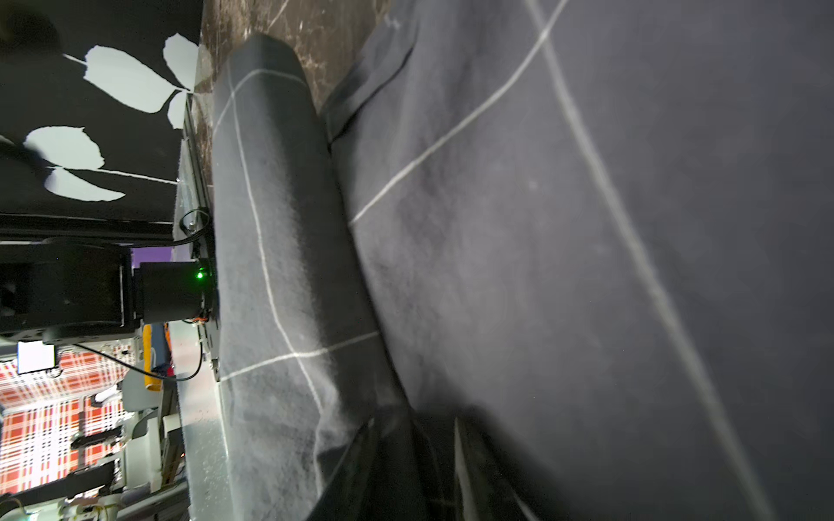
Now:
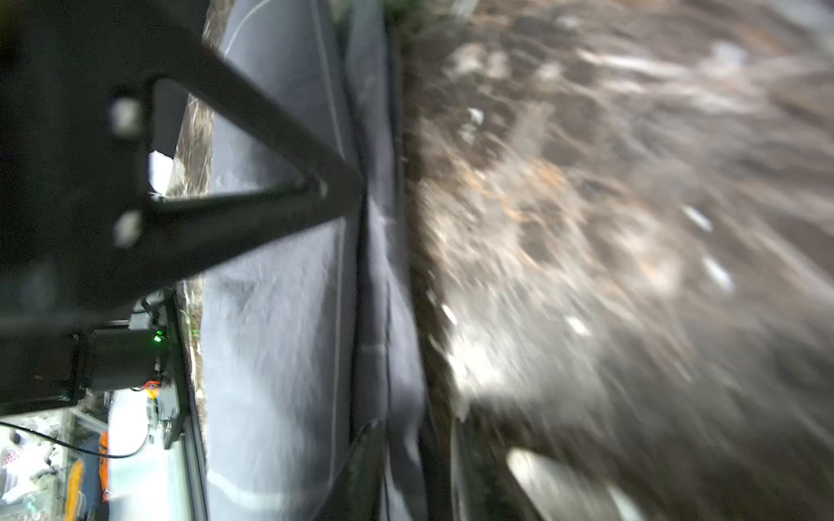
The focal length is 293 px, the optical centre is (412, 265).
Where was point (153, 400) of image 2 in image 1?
[204, 331]
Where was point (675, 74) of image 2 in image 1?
out of view
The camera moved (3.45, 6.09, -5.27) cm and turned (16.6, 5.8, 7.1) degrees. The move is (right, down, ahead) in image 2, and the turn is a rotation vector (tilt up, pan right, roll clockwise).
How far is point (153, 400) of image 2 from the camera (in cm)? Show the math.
Match in image 1: (204, 331)
Lens distortion: small, but non-square pixels can throw off triangulation
Depth by eye ≈ 36.2 cm
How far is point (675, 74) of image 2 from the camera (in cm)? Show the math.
Match in image 1: out of view, so can't triangulate
Depth by eye ≈ 7.2 cm
